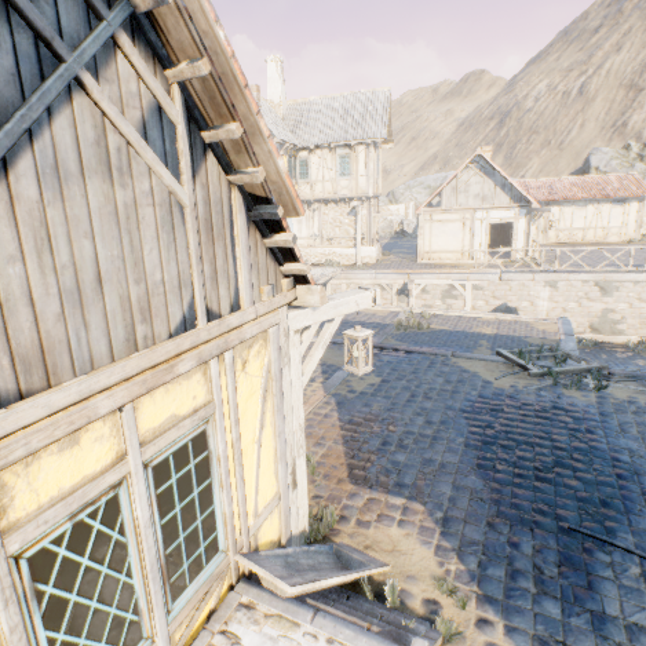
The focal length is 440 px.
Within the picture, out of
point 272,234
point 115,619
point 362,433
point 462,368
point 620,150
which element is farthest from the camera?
point 620,150

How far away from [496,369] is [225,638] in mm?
8647

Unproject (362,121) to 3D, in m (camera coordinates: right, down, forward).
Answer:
(2.17, -11.50, 25.37)

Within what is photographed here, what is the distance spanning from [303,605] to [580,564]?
10.8 ft

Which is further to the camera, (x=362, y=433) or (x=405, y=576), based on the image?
(x=362, y=433)

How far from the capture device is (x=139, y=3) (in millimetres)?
2370

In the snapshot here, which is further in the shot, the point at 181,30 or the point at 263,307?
the point at 263,307

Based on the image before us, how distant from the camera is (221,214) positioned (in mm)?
3363

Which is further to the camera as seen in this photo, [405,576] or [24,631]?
[405,576]

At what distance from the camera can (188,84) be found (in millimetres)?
2825

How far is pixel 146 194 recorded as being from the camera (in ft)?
8.73

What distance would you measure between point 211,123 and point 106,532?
109 inches

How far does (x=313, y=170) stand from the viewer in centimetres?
2623

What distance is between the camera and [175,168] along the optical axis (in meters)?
2.87

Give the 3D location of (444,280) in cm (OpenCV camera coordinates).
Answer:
(604, -219, 2307)

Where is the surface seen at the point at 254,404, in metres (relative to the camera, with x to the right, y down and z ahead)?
(-0.64, 0.74, 4.00)

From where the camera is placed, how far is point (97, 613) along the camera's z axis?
100 inches

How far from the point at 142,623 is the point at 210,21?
385cm

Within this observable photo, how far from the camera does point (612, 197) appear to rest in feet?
101

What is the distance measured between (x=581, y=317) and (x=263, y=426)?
72.5ft

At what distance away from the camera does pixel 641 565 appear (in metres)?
5.13

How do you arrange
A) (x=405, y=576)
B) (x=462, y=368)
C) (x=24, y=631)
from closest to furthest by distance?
(x=24, y=631), (x=405, y=576), (x=462, y=368)

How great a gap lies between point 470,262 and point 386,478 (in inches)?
849
